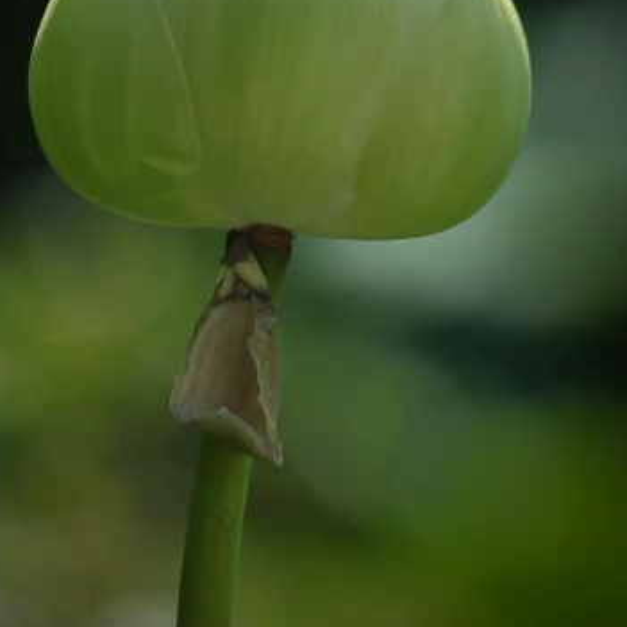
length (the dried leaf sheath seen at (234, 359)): 3.3 cm
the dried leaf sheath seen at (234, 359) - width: 1.4 cm
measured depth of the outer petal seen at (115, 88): 35.4 cm
